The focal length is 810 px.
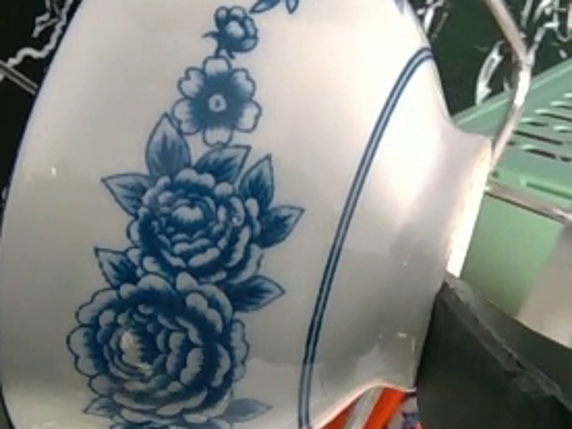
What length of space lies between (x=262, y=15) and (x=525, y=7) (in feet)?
0.872

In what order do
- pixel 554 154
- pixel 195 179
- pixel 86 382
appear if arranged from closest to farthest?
pixel 86 382
pixel 195 179
pixel 554 154

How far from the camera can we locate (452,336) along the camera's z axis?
120 mm

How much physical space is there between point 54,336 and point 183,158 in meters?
0.031

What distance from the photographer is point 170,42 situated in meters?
0.114

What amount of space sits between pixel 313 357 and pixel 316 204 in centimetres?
2.4

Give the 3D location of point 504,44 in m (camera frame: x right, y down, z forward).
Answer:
(0.094, -0.073, 0.352)

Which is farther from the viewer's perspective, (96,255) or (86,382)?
(96,255)

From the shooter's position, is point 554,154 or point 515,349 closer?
point 515,349

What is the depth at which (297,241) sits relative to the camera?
11.3 cm

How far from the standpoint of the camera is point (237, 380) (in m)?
0.114

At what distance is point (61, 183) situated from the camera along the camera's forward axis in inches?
4.34

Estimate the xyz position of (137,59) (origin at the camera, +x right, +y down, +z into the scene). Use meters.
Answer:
(-0.021, -0.022, 0.112)

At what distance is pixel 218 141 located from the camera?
0.111 metres

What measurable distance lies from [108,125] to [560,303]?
12.6 cm

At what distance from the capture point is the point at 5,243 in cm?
11.2

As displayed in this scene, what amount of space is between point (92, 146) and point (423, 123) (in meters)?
0.052

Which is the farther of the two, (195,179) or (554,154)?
(554,154)

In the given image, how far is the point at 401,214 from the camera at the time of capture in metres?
0.122

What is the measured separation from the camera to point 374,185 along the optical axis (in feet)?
0.389

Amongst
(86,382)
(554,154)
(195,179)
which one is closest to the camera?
(86,382)

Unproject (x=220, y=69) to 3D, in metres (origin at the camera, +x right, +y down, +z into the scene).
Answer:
(-0.009, -0.020, 0.113)

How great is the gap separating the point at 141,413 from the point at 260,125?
0.046 metres
